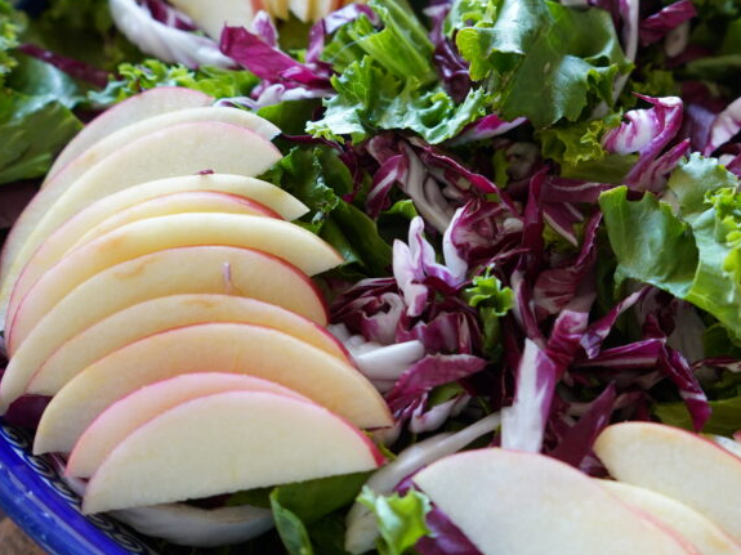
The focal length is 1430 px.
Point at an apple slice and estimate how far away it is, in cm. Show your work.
Location: (209, 356)
Endpoints: (53, 395), (367, 380)
Size in pixels = √((367 - 53)² + (395 - 380)²) = 314 px
True size ≈ 7.3 cm
Depth = focal length · true size / size in pixels = 1430 · 7.3 / 314 = 33.2 cm
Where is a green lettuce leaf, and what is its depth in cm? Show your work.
Location: (391, 79)
Endpoints: (340, 30), (449, 137)
Size in pixels = √((449 - 340)² + (137 - 30)²) = 153 px
True size ≈ 3.9 cm
Depth = focal length · true size / size in pixels = 1430 · 3.9 / 153 = 36.5 cm
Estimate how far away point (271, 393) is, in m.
0.33
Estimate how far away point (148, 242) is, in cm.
34.3
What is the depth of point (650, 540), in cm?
31.1
